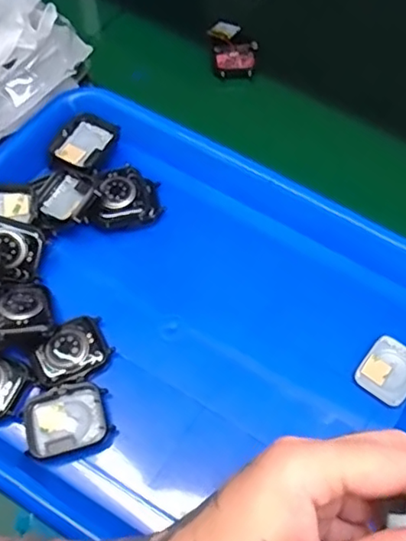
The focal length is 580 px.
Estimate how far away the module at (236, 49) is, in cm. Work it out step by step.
Opposite edges: (223, 20), (223, 79)
Physical span ≈ 5.0 cm
Apparent span = 79 − 20 = 59 px
Distance = focal length × physical span ÷ apparent span = 580 × 5.0 ÷ 59 = 49.2 cm
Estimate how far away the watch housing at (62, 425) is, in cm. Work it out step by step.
Opposite edges: (24, 430), (107, 411)
Physical span ≈ 4.8 cm
Apparent span = √((107 − 24)² + (430 − 411)²) = 85 px
Distance = focal length × physical span ÷ apparent span = 580 × 4.8 ÷ 85 = 32.8 cm
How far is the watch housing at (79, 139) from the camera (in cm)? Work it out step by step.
Opposite edges: (97, 116), (68, 168)
Physical span ≈ 4.2 cm
Apparent span = √((97 − 68)² + (168 − 116)²) = 60 px
Distance = focal length × physical span ÷ apparent span = 580 × 4.2 ÷ 60 = 40.6 cm
